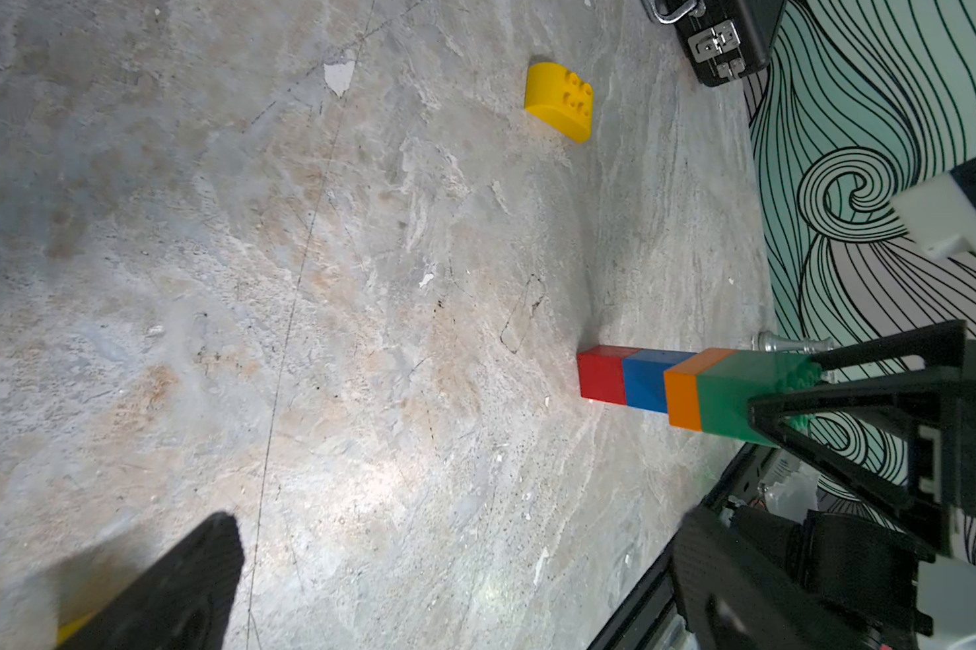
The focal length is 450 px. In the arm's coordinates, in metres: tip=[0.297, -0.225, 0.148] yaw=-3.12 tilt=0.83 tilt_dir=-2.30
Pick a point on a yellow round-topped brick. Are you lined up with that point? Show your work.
Yellow round-topped brick: at (558, 101)
Going straight down, the gripper lands at: (277, 416)
Error right in the picture: about 0.178 m
Error up in the picture: about 0.186 m
Picture right, in the arm's axes = (cos(yaw), sin(yaw)) = (cos(-3.12), sin(-3.12)) = (-1.000, -0.022)
Picture up, in the arm's axes = (-sin(yaw), cos(yaw)) = (0.022, -1.000)
Move = error right * picture right + error up * picture up = 0.178 * (-1.000, -0.022) + 0.186 * (0.022, -1.000) = (-0.174, -0.190) m
Goal = tip + move = (0.297, -0.225) + (-0.174, -0.190) = (0.123, -0.415) m
Length of the move = sqrt((-0.174)^2 + (-0.190)^2) = 0.258 m
Lined up (within 0.02 m)? 0.258 >= 0.02, so no
